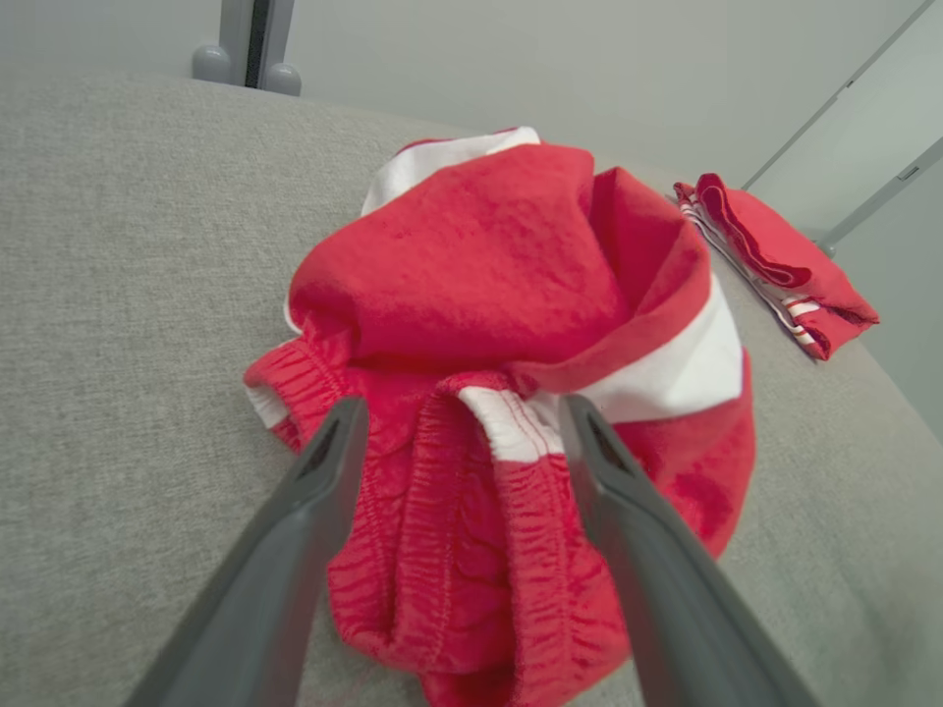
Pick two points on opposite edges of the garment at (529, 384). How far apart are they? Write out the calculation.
Real size ~ 14.4 cm
Edges: (333, 616), (677, 212)
Size in pixels = sqrt((677 - 333)**2 + (616 - 212)**2) = 531 px
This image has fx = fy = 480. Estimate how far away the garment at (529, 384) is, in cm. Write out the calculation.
Depth = focal length * real size / size in pixels = 480 * 14.4 / 531 = 13.0 cm
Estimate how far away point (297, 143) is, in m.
0.256
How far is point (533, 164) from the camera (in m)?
0.146
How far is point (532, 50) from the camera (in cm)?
65.5
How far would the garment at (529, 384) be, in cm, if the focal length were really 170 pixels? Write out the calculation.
Depth = focal length * real size / size in pixels = 170 * 14.4 / 531 = 4.6 cm
